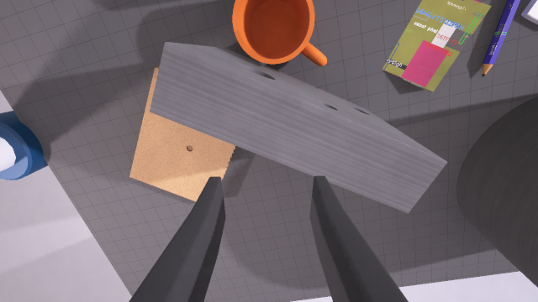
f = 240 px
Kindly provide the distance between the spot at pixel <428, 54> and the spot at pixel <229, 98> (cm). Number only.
24.4
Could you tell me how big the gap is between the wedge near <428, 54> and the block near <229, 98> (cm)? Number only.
4.7
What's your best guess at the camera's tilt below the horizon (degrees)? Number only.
68
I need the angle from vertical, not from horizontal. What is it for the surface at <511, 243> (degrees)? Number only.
1
